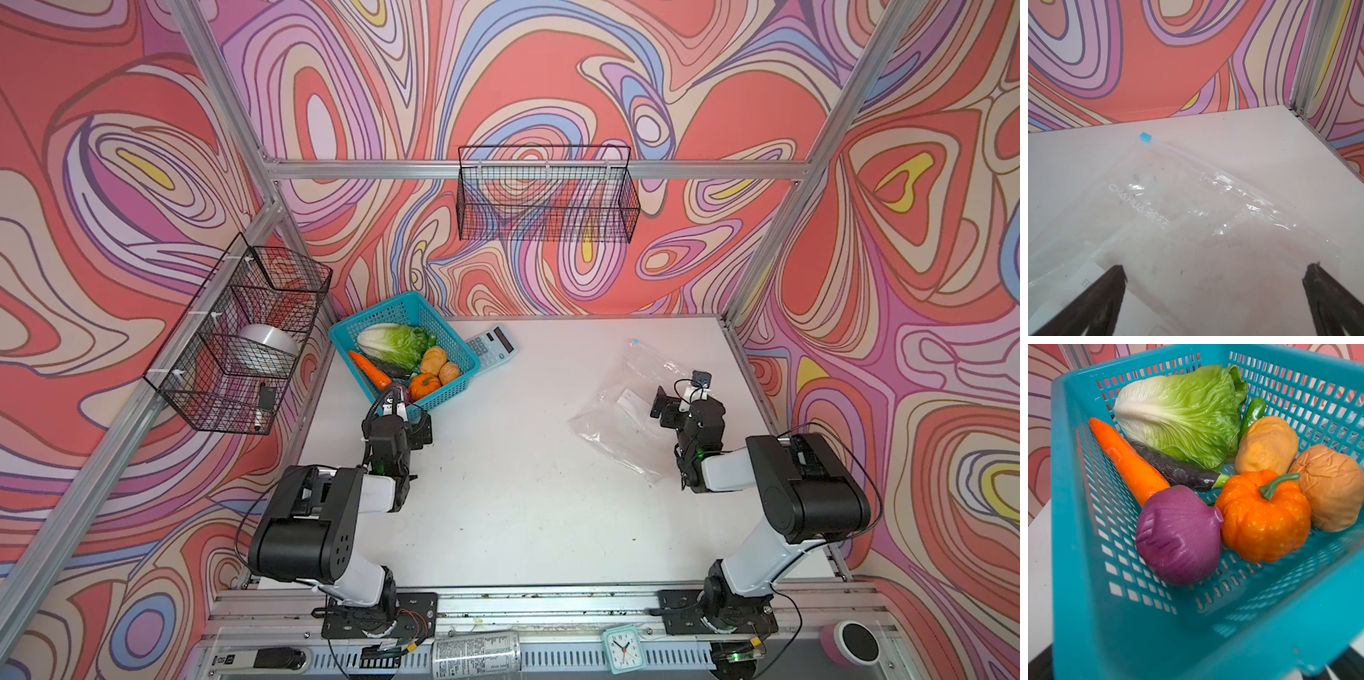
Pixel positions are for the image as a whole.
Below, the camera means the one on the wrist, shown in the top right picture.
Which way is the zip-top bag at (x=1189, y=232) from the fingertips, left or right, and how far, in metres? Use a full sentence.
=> Lining my fingers up with the zip-top bag at (x=1189, y=232) takes a sideways move of 0.025 m to the left.
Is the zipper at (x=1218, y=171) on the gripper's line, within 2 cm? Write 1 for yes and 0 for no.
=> 0
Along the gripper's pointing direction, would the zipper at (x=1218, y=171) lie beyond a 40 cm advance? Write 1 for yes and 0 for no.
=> 0
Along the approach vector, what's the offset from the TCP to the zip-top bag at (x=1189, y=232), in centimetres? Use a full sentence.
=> Along where the gripper points, the separation between its tips and the zip-top bag at (x=1189, y=232) is 9.2 cm.
